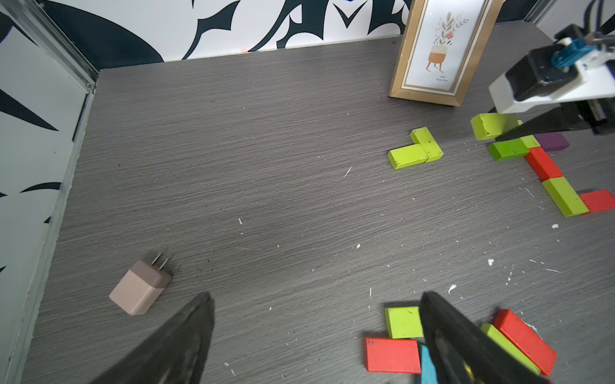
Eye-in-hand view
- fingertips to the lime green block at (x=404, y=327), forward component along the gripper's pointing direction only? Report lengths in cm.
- Approximately 9.2 centimetres.
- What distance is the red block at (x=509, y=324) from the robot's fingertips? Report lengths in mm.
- roughly 307 millimetres
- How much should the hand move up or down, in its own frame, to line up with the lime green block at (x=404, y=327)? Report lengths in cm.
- It's 16.7 centimetres down in the gripper's frame.
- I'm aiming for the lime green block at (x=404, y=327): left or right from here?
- Easy: right.
